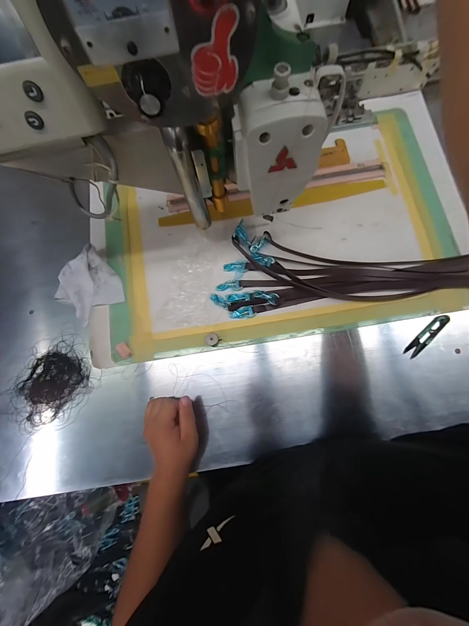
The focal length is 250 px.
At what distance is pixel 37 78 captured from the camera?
0.221 meters

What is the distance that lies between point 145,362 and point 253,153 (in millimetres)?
393

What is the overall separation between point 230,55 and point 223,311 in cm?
35.2

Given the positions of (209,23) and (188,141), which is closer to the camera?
(209,23)

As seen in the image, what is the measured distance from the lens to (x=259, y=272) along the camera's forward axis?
49.0cm

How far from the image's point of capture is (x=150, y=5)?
15.5 centimetres

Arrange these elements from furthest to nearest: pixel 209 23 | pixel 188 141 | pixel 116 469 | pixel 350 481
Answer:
pixel 116 469 → pixel 188 141 → pixel 350 481 → pixel 209 23

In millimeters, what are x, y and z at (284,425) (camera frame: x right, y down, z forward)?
(91, 208, 453)

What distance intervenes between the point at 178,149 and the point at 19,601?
2.965ft

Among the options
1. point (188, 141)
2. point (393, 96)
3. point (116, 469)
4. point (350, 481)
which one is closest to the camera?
point (350, 481)

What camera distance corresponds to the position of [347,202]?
0.526 m

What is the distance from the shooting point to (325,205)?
52.7cm

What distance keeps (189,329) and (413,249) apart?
0.467 m

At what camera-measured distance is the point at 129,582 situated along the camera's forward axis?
345mm

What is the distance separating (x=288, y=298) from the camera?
1.554 feet

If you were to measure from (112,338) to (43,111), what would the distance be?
352 mm

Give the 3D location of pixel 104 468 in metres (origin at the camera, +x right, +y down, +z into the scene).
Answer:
(-0.234, 0.281, 0.443)

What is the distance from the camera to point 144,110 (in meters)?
0.197

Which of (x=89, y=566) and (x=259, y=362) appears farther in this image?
(x=89, y=566)

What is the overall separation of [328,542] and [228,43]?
1.304 ft

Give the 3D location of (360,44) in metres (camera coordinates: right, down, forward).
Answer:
(0.299, -0.639, 0.586)

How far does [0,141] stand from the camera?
0.254 m

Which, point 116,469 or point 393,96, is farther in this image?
point 393,96
